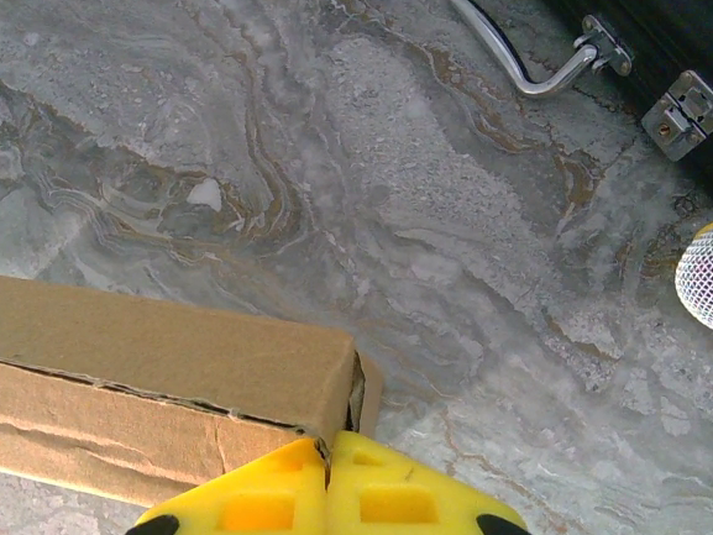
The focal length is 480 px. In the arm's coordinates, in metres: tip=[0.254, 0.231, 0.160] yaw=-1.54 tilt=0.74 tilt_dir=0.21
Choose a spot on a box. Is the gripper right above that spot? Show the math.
Box: pixel (110, 394)
Going straight down, the gripper lands at: (376, 439)
Gap right in the image ~ -0.037 m
Gap up in the image ~ 0.013 m
Image right, in the arm's axes = (cos(yaw), sin(yaw)) = (cos(-1.54), sin(-1.54)) = (0.031, -1.000)
Image up, in the arm's axes = (-sin(yaw), cos(yaw)) = (1.000, 0.031)
Move = gap right * image right + gap up * image up = -0.037 * (0.031, -1.000) + 0.013 * (1.000, 0.031) = (0.012, 0.037) m
New position = tip + move = (0.254, 0.231) + (0.012, 0.037) = (0.266, 0.268) m
Distance to move = sqrt(0.012**2 + 0.037**2) = 0.039 m
Lined up (within 0.02 m)? 0.039 >= 0.02, so no
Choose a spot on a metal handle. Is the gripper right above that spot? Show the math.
Metal handle: pixel (587, 52)
Going straight down, the gripper lands at: (376, 439)
Gap right in the image ~ 0.110 m
Gap up in the image ~ 0.176 m
Image right, in the arm's axes = (cos(yaw), sin(yaw)) = (cos(-1.54), sin(-1.54)) = (0.031, -1.000)
Image up, in the arm's axes = (-sin(yaw), cos(yaw)) = (1.000, 0.031)
Move = gap right * image right + gap up * image up = 0.110 * (0.031, -1.000) + 0.176 * (1.000, 0.031) = (0.179, -0.105) m
New position = tip + move = (0.254, 0.231) + (0.179, -0.105) = (0.433, 0.126) m
Distance to move = sqrt(0.179**2 + (-0.105)**2) = 0.208 m
Lined up (within 0.02 m)? 0.208 >= 0.02, so no
